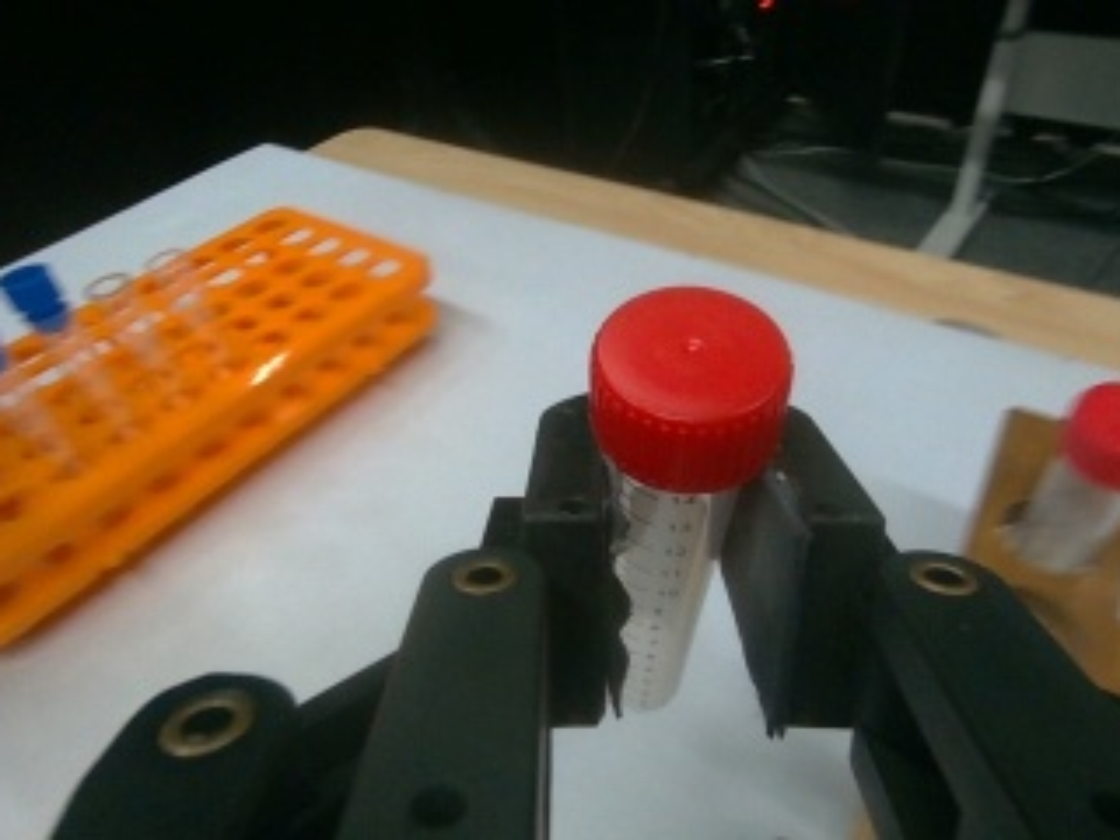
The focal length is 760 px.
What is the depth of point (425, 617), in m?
0.065
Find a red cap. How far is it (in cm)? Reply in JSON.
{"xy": [691, 355], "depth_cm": 7.8}
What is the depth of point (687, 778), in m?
0.229
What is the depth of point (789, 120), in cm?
204.9
